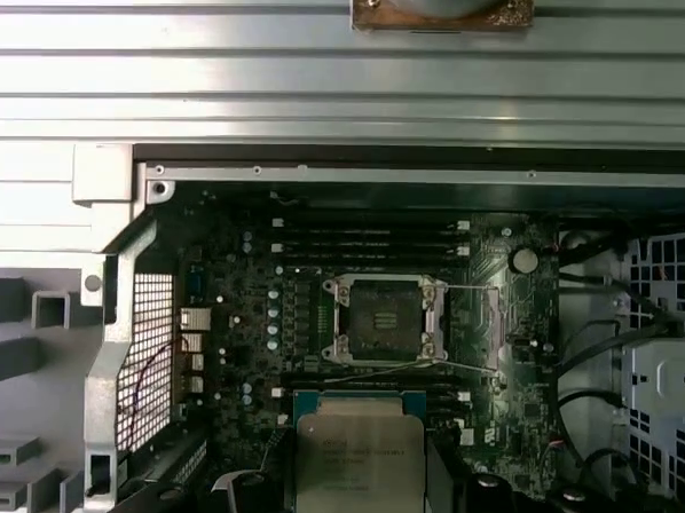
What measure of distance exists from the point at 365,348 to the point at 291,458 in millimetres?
230

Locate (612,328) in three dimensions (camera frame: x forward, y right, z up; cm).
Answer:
(38.5, 22.9, -6.1)

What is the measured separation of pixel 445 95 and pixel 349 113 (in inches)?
3.37

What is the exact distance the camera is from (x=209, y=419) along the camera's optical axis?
369 mm

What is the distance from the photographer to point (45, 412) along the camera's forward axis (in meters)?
0.383

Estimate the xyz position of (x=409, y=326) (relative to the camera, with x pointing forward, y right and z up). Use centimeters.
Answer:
(37.1, 5.5, -5.8)

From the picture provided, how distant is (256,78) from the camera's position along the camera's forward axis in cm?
40.6

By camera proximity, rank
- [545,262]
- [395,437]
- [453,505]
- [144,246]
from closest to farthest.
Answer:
1. [453,505]
2. [395,437]
3. [144,246]
4. [545,262]

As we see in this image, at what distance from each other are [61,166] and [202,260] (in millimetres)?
162

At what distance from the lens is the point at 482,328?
1.227 feet

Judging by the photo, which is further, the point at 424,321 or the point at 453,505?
the point at 424,321

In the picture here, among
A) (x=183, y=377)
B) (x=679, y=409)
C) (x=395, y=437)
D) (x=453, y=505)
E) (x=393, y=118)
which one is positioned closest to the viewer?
(x=453, y=505)

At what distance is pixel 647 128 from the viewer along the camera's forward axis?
40.3 centimetres

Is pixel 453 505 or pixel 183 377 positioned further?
pixel 183 377

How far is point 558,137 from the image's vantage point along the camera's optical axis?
404 millimetres

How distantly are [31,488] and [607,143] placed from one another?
55.7 cm

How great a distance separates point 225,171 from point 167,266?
129 millimetres

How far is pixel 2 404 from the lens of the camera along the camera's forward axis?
0.383 m

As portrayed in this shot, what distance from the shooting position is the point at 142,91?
1.328ft

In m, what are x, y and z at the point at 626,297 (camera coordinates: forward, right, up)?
(0.384, 0.239, -0.034)

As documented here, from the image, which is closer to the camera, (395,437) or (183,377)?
(395,437)

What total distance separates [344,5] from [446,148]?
0.833 ft

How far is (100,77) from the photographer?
405mm
